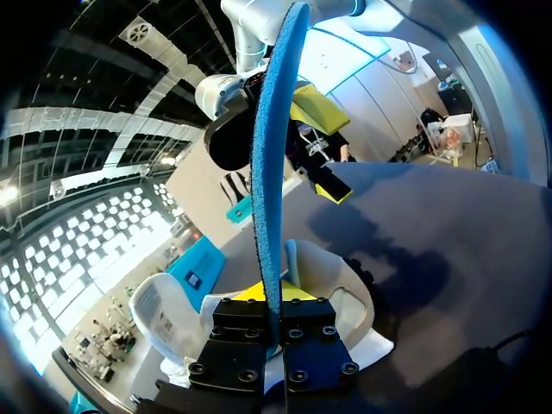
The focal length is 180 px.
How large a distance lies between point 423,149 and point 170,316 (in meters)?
2.56

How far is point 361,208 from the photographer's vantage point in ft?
1.08

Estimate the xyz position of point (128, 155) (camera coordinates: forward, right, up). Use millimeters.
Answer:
(4440, -4864, 1860)

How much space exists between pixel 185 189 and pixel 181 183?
107 millimetres

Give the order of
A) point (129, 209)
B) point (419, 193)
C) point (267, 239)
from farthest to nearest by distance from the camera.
point (129, 209) → point (419, 193) → point (267, 239)

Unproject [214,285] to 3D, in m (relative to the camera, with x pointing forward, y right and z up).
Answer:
(0.550, -0.201, -0.248)

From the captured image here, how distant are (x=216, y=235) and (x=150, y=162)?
17.425ft

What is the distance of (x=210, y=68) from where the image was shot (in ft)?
12.63

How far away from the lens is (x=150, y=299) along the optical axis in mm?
107

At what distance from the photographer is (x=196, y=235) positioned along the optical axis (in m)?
4.10

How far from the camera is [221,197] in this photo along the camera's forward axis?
244.2cm

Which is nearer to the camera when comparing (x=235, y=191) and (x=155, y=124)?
(x=235, y=191)

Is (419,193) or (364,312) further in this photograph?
(419,193)

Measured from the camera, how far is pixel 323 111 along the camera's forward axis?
101 mm

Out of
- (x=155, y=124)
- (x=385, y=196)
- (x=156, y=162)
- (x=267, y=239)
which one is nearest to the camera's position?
(x=267, y=239)

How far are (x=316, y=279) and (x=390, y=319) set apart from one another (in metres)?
0.10

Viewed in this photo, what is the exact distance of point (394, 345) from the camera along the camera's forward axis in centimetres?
9.6

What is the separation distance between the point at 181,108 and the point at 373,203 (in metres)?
6.36

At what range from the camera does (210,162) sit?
2.27 metres

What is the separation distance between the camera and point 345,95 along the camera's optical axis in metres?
1.76

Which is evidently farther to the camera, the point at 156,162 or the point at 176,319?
the point at 156,162

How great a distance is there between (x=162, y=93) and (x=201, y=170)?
332.6cm

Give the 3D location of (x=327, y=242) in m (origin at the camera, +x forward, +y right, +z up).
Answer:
(0.323, 0.097, -0.058)
